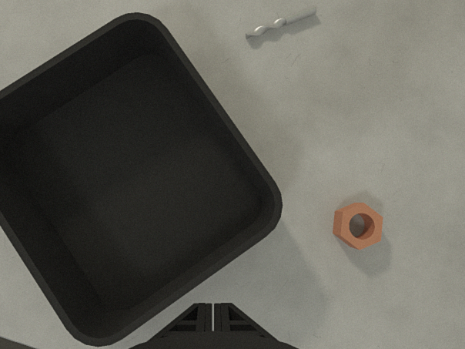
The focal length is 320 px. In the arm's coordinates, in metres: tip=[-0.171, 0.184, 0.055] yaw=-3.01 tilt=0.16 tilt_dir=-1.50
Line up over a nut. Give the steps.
Nut: at (369, 226)
Going straight down, the gripper lands at: (212, 266)
Gap right in the picture ≈ 0.128 m
Gap up in the picture ≈ 0.021 m
Picture right, in the arm's axes = (cos(yaw), sin(yaw)) = (cos(-3.01), sin(-3.01)) = (-0.991, -0.131)
Picture up, in the arm's axes = (-sin(yaw), cos(yaw)) = (0.131, -0.991)
Move = gap right * picture right + gap up * picture up = 0.128 * (-0.991, -0.131) + 0.021 * (0.131, -0.991) = (-0.124, -0.038) m
New position = tip + move = (-0.171, 0.184) + (-0.124, -0.038) = (-0.295, 0.146) m
Length of the move = sqrt((-0.124)^2 + (-0.038)^2) = 0.130 m
Lined up before moving (within 0.02 m)? 0.130 >= 0.02, so no
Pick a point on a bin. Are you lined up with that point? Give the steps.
Bin: at (119, 178)
Going straight down, the gripper lands at: (212, 266)
Gap right in the picture ≈ -0.076 m
Gap up in the picture ≈ 0.060 m
Picture right, in the arm's axes = (cos(yaw), sin(yaw)) = (cos(-3.01), sin(-3.01)) = (-0.991, -0.131)
Picture up, in the arm's axes = (-sin(yaw), cos(yaw)) = (0.131, -0.991)
Move = gap right * picture right + gap up * picture up = -0.076 * (-0.991, -0.131) + 0.060 * (0.131, -0.991) = (0.083, -0.050) m
New position = tip + move = (-0.171, 0.184) + (0.083, -0.050) = (-0.088, 0.134) m
Length of the move = sqrt(0.083^2 + (-0.050)^2) = 0.097 m
Lined up (within 0.02 m)? 0.097 >= 0.02, so no
